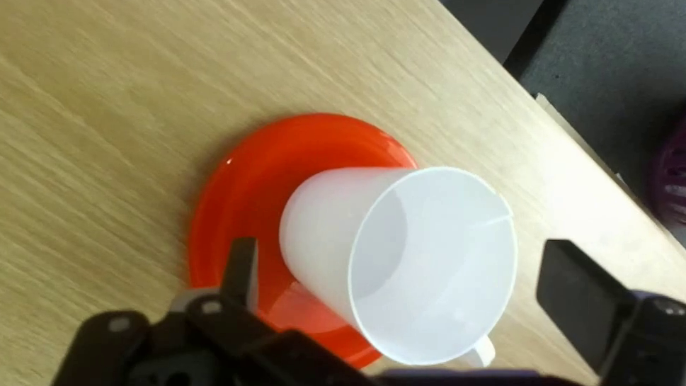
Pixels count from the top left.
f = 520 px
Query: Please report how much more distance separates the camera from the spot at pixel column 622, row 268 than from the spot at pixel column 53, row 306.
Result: 147 mm
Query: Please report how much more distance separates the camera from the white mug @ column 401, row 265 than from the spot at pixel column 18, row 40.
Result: 60 mm
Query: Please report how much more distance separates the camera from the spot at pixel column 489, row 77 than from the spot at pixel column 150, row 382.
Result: 198 mm
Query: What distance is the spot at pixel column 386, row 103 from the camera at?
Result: 277 mm
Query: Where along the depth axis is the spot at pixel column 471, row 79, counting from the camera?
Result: 299 mm
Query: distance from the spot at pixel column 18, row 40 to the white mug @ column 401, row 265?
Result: 197 mm
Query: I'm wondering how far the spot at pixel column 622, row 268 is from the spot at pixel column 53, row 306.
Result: 343 mm
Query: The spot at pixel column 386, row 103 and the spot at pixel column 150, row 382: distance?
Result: 202 mm
